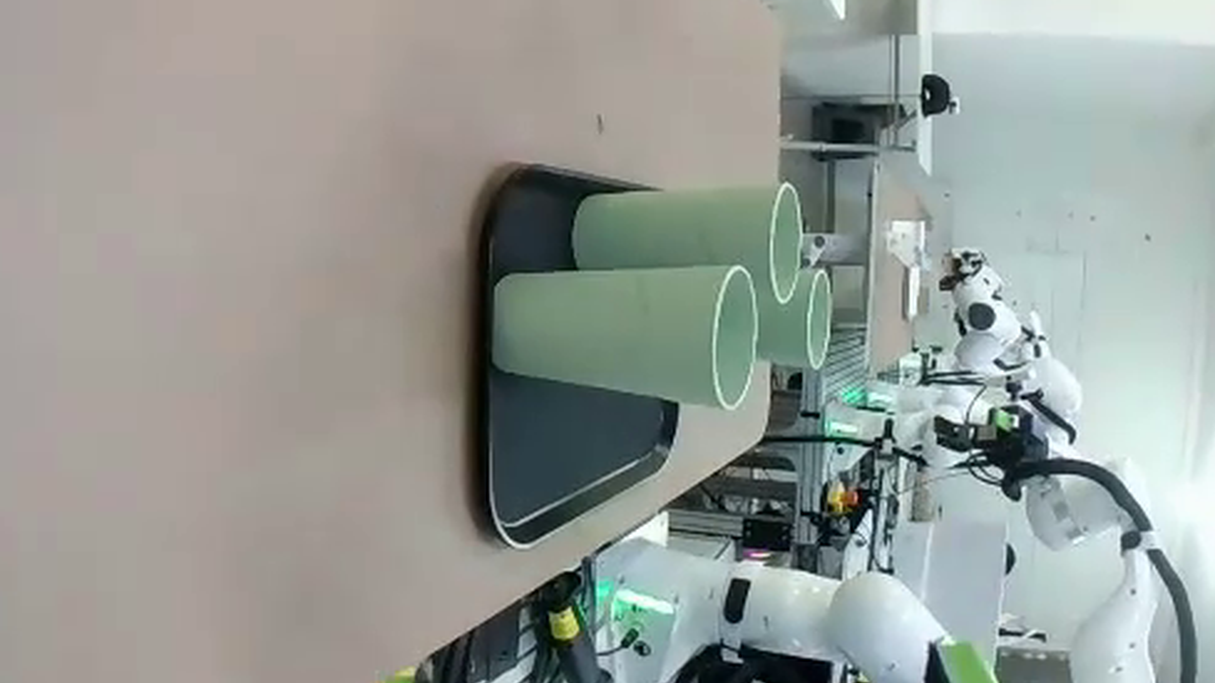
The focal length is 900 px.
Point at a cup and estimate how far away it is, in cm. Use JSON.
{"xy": [657, 334], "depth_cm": 51.4}
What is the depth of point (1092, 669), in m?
1.051
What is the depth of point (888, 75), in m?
4.087
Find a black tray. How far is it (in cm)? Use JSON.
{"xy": [562, 445], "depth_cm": 67.9}
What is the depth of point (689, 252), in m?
0.630
